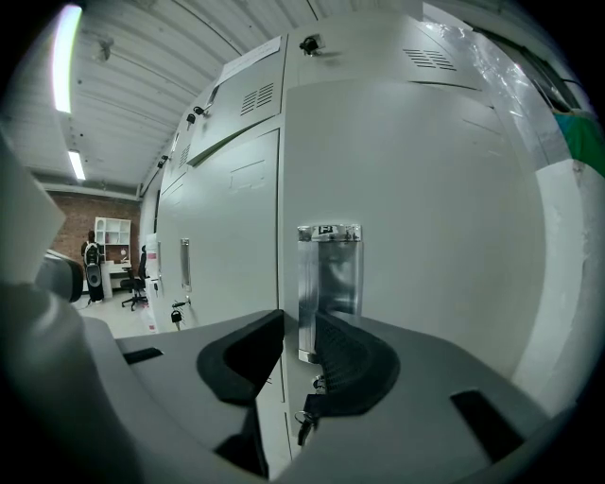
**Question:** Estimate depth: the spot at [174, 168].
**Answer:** about 35.2 centimetres

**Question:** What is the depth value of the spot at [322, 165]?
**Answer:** about 12.4 centimetres

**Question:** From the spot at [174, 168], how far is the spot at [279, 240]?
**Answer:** about 49.7 centimetres

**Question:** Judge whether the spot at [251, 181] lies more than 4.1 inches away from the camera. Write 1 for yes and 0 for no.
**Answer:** 1

